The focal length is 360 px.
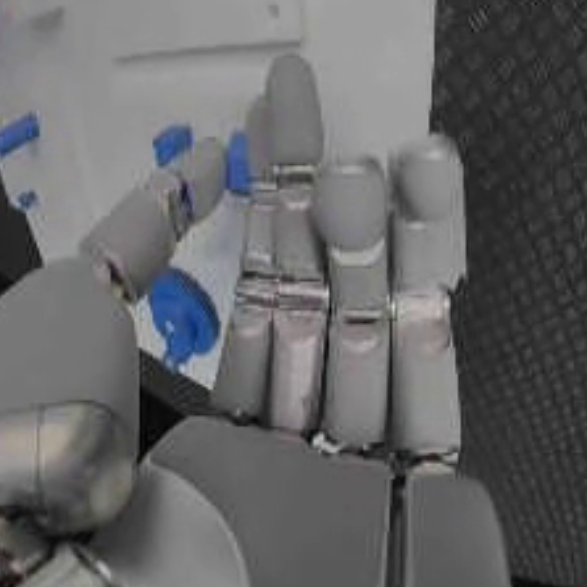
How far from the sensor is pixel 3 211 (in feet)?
1.088

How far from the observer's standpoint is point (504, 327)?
16.5cm

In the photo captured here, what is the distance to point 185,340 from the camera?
234mm

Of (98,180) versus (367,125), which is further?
(98,180)

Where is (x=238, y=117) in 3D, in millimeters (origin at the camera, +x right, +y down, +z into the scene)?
(-23, -63, 150)

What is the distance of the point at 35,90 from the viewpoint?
192 millimetres

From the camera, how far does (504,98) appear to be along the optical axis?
0.116 m

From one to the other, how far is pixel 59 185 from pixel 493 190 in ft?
0.943

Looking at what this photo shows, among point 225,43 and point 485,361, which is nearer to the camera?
point 225,43

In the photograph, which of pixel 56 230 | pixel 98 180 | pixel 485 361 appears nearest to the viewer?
pixel 485 361

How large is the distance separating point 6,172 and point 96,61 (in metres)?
0.187

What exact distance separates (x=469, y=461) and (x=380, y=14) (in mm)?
217

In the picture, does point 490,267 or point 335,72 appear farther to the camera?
point 490,267

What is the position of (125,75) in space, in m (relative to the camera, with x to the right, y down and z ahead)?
(-0.089, -0.095, 0.161)

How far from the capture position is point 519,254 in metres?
0.144

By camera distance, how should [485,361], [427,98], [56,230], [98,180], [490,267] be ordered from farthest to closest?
[56,230], [98,180], [485,361], [490,267], [427,98]

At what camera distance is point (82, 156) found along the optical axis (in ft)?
0.678

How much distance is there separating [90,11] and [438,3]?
0.569 ft

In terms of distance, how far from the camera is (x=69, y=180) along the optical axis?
22.5 centimetres

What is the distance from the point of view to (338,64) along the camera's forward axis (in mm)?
128

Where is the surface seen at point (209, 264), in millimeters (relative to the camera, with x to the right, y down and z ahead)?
(-50, -14, 209)

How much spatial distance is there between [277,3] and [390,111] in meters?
0.055

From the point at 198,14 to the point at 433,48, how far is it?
9.5 centimetres
